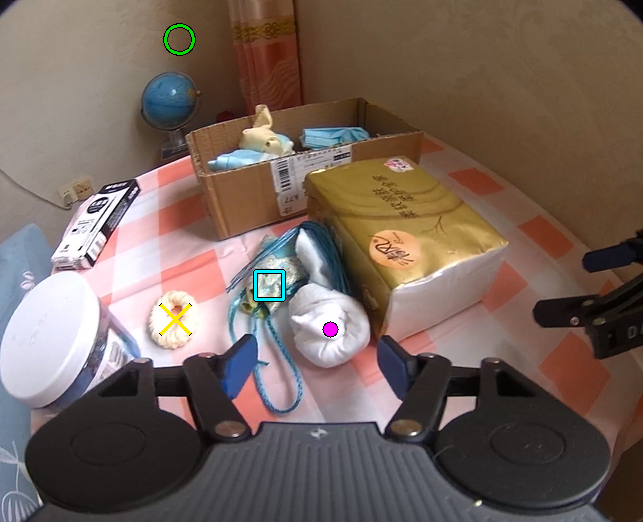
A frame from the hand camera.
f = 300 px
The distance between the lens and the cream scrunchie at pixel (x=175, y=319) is 21.2 cm.
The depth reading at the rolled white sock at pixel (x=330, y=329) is 16.2 cm.
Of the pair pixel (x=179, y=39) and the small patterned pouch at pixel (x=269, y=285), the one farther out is pixel (x=179, y=39).
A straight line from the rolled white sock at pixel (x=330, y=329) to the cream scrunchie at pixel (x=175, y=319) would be 12.7 cm long.
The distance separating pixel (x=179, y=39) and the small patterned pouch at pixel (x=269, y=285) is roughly 115.6 cm.
